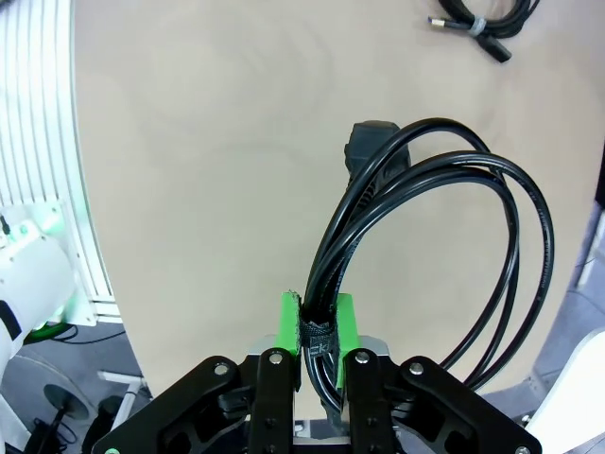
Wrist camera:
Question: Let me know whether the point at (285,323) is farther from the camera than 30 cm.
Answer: no

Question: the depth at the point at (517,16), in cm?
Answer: 23.0 cm

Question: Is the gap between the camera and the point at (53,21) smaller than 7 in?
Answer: no

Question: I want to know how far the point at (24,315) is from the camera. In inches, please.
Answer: 14.3 in

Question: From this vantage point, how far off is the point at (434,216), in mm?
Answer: 327 mm

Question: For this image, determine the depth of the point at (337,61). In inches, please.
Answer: 10.4 in

